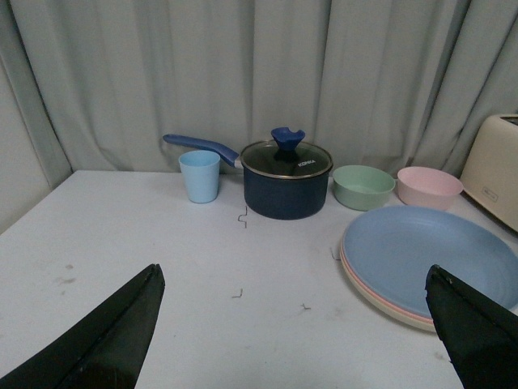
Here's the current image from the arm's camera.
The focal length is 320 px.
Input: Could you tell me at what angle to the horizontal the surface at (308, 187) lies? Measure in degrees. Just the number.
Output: 85
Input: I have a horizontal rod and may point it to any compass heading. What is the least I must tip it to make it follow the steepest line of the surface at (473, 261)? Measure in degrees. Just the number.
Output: 31
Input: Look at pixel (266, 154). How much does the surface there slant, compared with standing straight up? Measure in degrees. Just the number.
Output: 85
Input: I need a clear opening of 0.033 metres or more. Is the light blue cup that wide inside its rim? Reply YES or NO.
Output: YES
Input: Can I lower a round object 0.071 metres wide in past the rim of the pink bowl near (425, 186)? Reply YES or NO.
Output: YES
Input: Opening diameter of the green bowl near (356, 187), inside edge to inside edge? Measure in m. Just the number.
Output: 0.110
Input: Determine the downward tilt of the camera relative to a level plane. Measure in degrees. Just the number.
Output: 31
